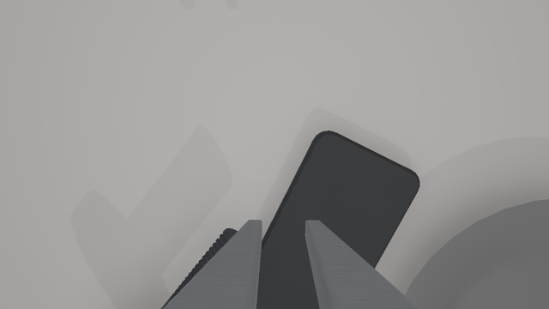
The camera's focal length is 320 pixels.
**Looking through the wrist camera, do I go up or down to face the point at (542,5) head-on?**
up

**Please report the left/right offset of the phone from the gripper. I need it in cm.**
right 3.6

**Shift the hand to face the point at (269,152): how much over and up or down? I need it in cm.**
left 0.7; up 2.4

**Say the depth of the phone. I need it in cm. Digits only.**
19.1

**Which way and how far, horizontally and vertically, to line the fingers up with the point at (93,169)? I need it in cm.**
left 11.5; up 1.3

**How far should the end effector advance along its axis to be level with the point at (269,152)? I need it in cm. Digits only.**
6.1

